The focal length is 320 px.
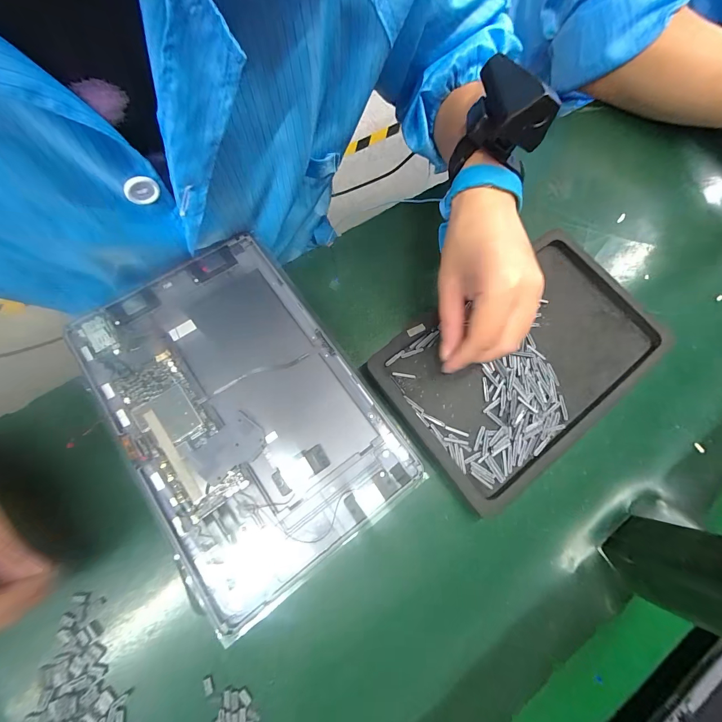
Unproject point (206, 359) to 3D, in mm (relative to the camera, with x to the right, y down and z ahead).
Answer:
(-125, -1, 258)

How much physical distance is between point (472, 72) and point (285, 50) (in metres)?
0.170

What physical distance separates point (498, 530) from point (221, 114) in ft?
1.117

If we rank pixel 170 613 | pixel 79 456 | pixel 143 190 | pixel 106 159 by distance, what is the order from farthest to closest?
1. pixel 79 456
2. pixel 170 613
3. pixel 143 190
4. pixel 106 159

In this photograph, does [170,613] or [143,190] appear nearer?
[143,190]

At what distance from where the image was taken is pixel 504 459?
259 millimetres

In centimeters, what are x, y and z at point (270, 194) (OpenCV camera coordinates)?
(-7.2, -13.2, 25.2)

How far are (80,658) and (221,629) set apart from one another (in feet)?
0.351

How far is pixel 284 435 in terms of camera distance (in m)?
0.244

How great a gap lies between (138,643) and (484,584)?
0.249 meters

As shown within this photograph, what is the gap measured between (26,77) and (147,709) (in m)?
0.355

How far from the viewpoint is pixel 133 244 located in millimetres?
232

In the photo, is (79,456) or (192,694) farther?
(79,456)

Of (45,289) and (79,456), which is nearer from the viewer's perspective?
(45,289)

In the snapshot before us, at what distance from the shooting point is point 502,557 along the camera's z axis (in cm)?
24.8

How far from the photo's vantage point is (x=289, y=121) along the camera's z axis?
8.20 inches

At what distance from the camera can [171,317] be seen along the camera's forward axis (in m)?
0.266

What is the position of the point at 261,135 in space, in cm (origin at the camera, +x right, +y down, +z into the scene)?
(-6.6, -14.9, 21.2)

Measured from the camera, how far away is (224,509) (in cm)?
22.3

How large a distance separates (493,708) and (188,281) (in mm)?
388

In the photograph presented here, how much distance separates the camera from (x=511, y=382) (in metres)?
0.276

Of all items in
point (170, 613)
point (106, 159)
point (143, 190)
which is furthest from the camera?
point (170, 613)

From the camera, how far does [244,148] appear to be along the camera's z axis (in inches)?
8.45
